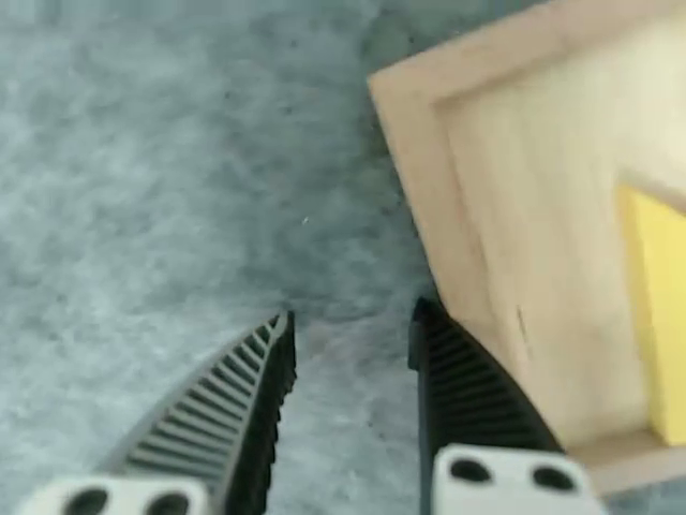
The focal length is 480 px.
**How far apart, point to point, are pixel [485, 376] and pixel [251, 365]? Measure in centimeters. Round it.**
5 centimeters.

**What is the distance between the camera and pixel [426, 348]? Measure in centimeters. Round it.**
11 centimeters.

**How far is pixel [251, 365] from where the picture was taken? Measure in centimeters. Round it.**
10 centimeters.

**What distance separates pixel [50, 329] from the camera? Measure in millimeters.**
129 millimeters.

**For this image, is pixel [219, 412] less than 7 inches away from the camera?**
Yep.

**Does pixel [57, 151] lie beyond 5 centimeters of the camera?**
Yep.

